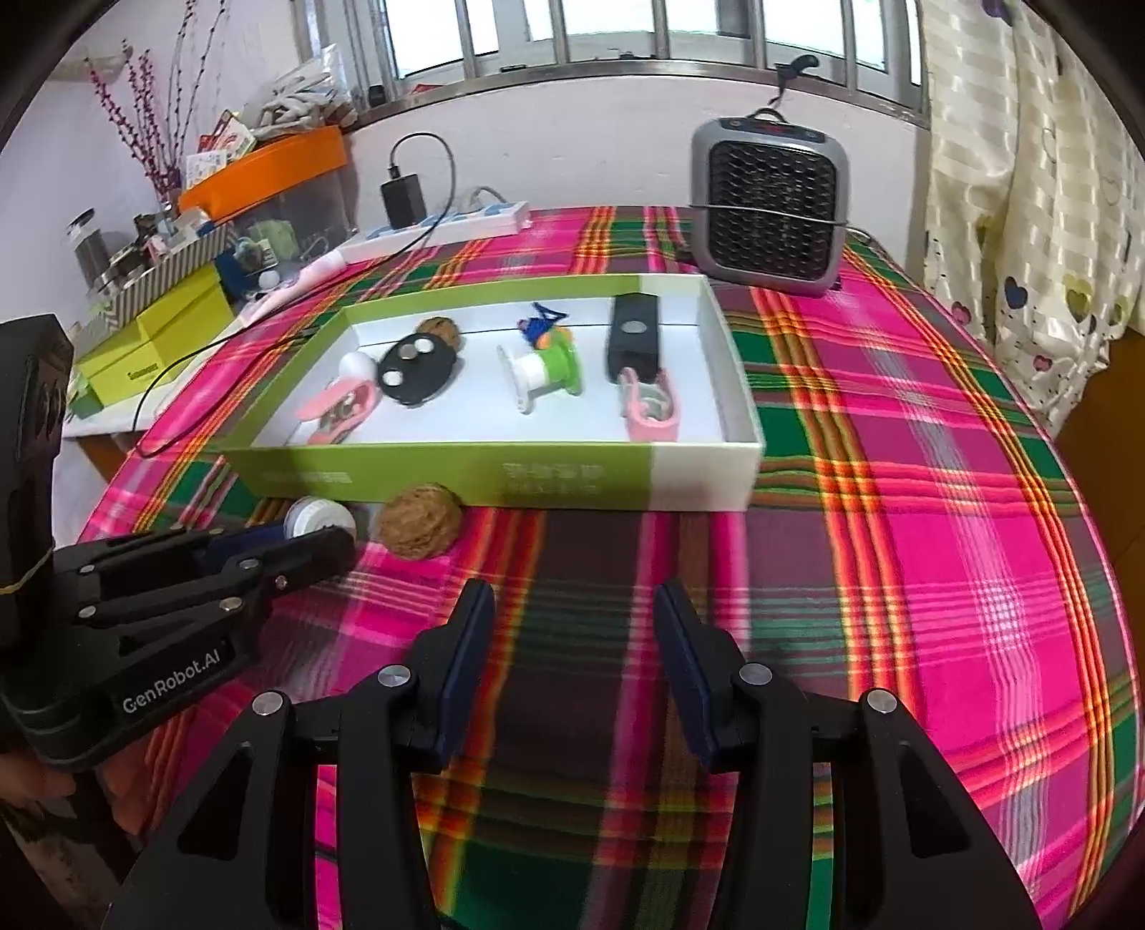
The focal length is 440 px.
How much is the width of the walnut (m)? Something like 0.029 m.
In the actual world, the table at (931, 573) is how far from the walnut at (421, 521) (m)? My estimate is 0.196 m.
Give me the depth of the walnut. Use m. That's 0.144 m.
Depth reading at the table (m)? About 0.128 m.
